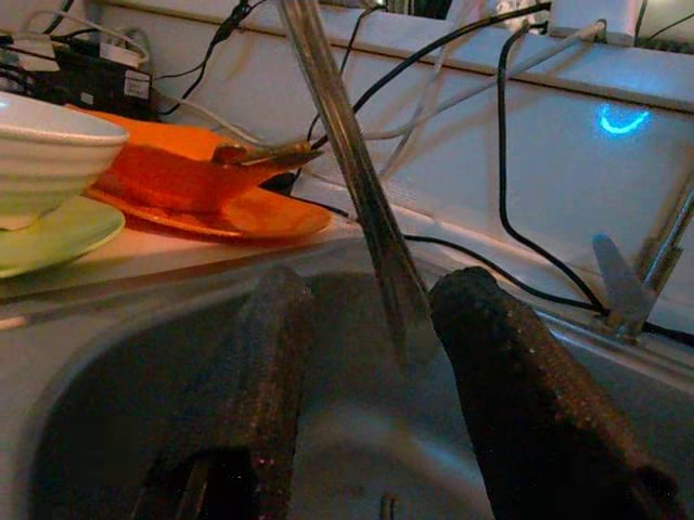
Operator: Camera distance of pixel (566, 353) in centimetres? Tell me briefly.
Robot: Pixel (566, 353) is at a depth of 6.9 cm.
Operator: What's the depth of pixel (408, 115) in this frame in centimetres? Tell me briefly.
Robot: The camera is separated from pixel (408, 115) by 48.0 cm.
Operator: Pixel (553, 143): less than 82 cm from camera? (Y/N)
Robot: Y.
Operator: Tell me if pixel (259, 333) is farther away than pixel (594, 298). (Y/N)
Robot: N.
Operator: Give the 3D distance separating pixel (259, 333) and pixel (566, 353). I need it in centimetres. Tell me briefly.
Robot: From pixel (259, 333) to pixel (566, 353) it is 5.0 cm.
Operator: Okay, pixel (471, 368) versus pixel (607, 176): which one's closer to the camera? Tell me briefly.
Robot: Looking at pixel (471, 368) and pixel (607, 176), the camera sits closer to pixel (471, 368).
